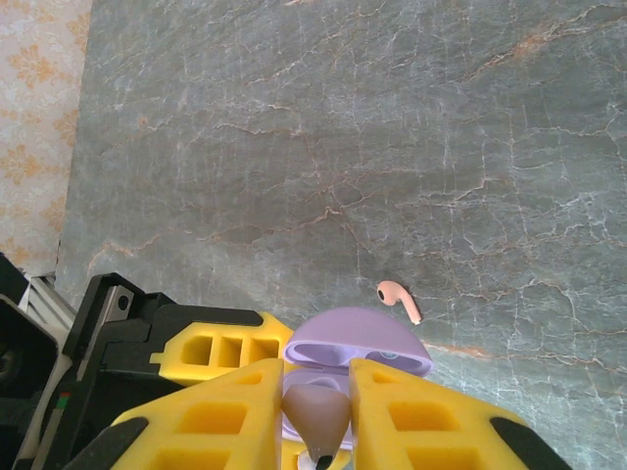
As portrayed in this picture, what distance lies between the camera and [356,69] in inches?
10.28

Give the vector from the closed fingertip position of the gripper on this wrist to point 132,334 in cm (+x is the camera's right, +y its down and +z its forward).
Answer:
(-6.6, 0.1, 4.2)

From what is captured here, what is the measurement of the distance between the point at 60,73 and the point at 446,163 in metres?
0.600

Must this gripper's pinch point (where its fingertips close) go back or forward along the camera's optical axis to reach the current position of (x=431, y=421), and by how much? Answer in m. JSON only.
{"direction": "back", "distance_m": 0.022}

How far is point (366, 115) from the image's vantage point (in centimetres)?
25.6

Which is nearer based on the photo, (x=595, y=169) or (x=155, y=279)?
(x=595, y=169)

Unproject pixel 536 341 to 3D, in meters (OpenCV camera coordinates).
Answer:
(0.113, 0.057, 0.196)

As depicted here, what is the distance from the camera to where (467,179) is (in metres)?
0.217

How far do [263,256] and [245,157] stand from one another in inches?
3.37

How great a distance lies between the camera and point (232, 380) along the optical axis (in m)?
0.077

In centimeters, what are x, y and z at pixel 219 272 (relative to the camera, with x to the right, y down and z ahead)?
(-8.7, 3.7, 34.4)

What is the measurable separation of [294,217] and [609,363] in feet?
0.676

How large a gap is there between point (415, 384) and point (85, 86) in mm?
588

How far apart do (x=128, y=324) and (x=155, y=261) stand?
11.31 inches

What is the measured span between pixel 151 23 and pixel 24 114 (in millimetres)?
280

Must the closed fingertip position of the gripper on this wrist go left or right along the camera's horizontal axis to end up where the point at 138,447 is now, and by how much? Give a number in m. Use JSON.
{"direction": "left", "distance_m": 0.027}

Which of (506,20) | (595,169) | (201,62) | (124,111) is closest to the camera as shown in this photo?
(595,169)

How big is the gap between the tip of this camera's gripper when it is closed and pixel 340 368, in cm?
2.5

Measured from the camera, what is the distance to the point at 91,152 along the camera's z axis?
1.629 feet

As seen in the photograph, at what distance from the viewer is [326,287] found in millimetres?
274

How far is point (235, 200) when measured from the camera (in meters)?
0.332

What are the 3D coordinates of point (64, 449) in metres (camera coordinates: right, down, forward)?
(-0.080, 0.069, 0.119)

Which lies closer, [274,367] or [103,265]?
[274,367]

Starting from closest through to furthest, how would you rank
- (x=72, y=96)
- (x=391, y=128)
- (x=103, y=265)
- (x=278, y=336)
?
1. (x=278, y=336)
2. (x=391, y=128)
3. (x=103, y=265)
4. (x=72, y=96)

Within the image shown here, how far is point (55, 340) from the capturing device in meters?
0.137

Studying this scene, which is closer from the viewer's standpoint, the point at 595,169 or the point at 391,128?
the point at 595,169

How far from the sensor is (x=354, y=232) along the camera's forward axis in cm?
26.1
